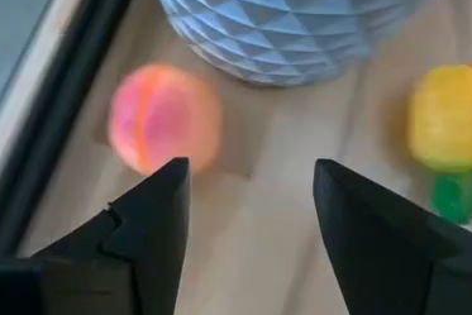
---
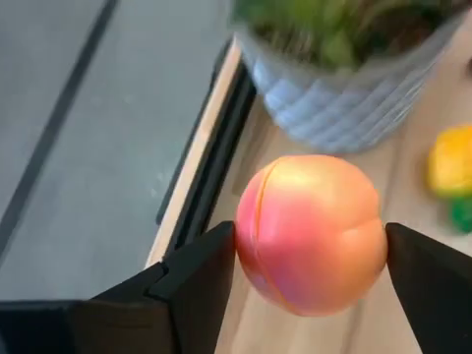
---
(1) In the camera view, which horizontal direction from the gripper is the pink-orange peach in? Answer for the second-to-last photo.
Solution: Left
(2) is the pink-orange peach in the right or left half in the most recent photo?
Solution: Right
